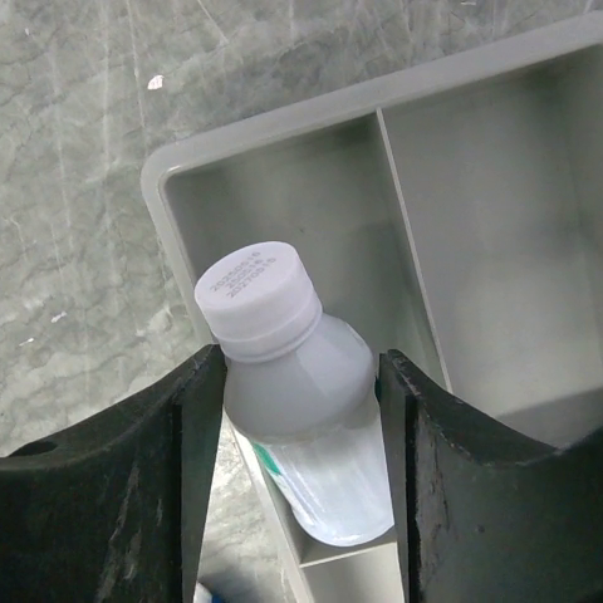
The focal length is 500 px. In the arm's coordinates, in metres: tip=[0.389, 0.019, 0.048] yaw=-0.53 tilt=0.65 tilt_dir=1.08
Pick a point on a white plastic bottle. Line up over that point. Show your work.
White plastic bottle: pixel (289, 357)
Spot straight below the gripper: (313, 353)
Gap right in the image ≈ -0.005 m
Gap up in the image ≈ 0.005 m
Image right, in the arm's axes = (cos(yaw), sin(yaw)) = (cos(-0.53), sin(-0.53)) = (0.863, -0.506)
Image up, in the arm's axes = (-sin(yaw), cos(yaw)) = (0.506, 0.863)
Move = gap right × image right + gap up × image up = -0.005 × (0.863, -0.506) + 0.005 × (0.506, 0.863) = (-0.002, 0.007) m
Target = tip + move = (0.389, 0.019) + (-0.002, 0.007) = (0.387, 0.026) m
Distance to move = √((-0.002)² + 0.007²) = 0.007 m
Already lined up (within 0.02 m)? 0.007 < 0.02, so yes
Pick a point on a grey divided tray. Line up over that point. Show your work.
Grey divided tray: pixel (515, 251)
Spot straight below the gripper: (313, 353)
Gap right in the image ≈ 0.073 m
Gap up in the image ≈ 0.025 m
Image right, in the arm's axes = (cos(yaw), sin(yaw)) = (cos(-0.53), sin(-0.53)) = (0.863, -0.506)
Image up, in the arm's axes = (-sin(yaw), cos(yaw)) = (0.506, 0.863)
Move = gap right × image right + gap up × image up = 0.073 × (0.863, -0.506) + 0.025 × (0.506, 0.863) = (0.076, -0.015) m
Target = tip + move = (0.389, 0.019) + (0.076, -0.015) = (0.465, 0.004) m
Distance to move = √(0.076² + (-0.015)²) = 0.077 m
Already lined up (within 0.02 m)? 0.077 ≥ 0.02, so no
